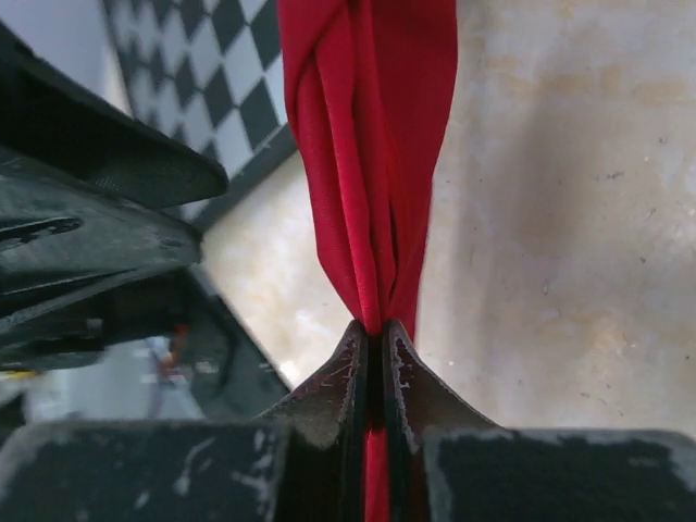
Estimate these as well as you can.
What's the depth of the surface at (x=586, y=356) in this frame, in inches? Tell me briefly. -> It's about 7.3in away.
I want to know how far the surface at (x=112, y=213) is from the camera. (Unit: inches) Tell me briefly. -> It's 5.7in away.
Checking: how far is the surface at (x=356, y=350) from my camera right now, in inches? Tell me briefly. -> I'd estimate 4.5in.
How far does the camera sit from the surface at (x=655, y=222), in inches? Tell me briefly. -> About 6.4in from the camera.
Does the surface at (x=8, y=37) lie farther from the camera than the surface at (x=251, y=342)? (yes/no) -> No
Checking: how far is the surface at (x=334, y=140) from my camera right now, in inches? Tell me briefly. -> 4.9in or so.
